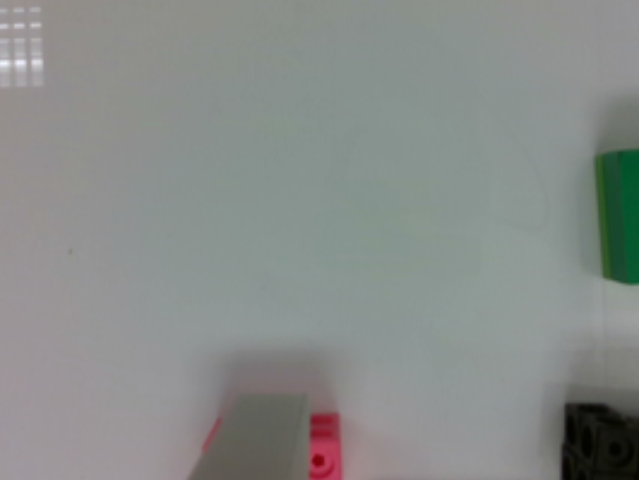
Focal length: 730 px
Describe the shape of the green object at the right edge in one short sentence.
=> The visible part of it looks like a rectangular block.
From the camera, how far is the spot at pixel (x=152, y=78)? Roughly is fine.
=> I'd say 0.35 metres.
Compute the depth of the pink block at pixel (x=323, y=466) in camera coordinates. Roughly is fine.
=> That's 0.32 metres.
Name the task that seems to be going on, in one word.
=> Grasping
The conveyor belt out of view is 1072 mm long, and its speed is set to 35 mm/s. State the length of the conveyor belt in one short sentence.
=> The conveyor belt is 1072 mm long.
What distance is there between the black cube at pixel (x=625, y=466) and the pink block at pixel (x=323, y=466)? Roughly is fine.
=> It comes to 0.13 metres.
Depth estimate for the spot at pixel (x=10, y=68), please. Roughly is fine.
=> 0.35 metres or so.
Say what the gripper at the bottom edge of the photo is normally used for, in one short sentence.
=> It is normally used for grasping and holding objects.
